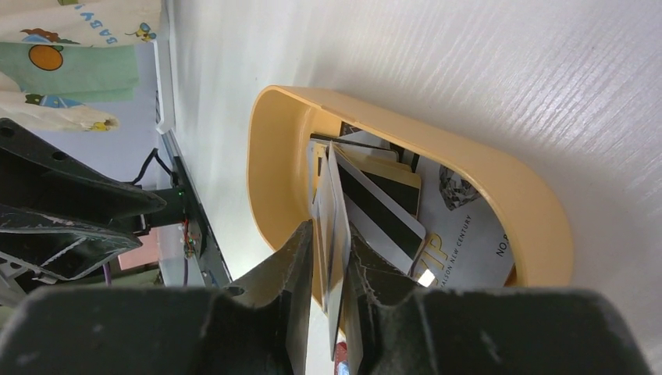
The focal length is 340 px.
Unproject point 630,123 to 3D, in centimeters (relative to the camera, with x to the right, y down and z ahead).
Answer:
(9.0, -1.9, 10.0)

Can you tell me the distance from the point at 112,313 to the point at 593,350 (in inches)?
1.78

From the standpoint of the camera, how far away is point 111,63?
497 millimetres

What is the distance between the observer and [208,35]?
40.7cm

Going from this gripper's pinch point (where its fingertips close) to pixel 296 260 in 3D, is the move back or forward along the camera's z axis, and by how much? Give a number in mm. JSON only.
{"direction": "back", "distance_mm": 52}

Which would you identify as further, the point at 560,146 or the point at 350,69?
the point at 350,69

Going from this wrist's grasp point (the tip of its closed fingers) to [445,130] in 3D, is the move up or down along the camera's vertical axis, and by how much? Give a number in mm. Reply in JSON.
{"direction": "up", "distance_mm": 43}

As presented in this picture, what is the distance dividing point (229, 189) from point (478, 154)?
0.342 m

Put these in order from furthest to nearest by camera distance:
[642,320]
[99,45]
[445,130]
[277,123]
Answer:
1. [99,45]
2. [277,123]
3. [445,130]
4. [642,320]

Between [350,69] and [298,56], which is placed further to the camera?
[298,56]

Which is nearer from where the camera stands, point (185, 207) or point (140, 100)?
point (185, 207)

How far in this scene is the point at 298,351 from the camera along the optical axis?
3.55 inches

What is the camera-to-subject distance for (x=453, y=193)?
13.9 cm

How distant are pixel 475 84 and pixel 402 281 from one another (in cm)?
9.6

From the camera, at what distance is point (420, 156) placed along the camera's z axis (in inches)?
5.98

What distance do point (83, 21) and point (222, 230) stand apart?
32.2cm

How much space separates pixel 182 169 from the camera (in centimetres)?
60.2

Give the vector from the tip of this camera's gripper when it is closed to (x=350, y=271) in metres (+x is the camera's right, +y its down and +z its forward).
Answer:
(0.007, 0.006, -0.056)

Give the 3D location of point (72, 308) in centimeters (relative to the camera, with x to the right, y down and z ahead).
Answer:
(-2.5, 1.2, 3.3)

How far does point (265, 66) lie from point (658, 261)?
0.277 m

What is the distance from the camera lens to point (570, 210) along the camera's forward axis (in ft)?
0.378

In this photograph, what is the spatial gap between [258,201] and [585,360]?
8.84 inches

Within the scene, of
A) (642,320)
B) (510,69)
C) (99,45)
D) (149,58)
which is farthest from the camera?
(149,58)

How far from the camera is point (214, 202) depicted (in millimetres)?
476

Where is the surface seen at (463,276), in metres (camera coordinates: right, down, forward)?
(0.056, 0.037, 0.141)

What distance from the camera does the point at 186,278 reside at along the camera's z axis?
707mm

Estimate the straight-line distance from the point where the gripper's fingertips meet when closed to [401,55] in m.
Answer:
0.093
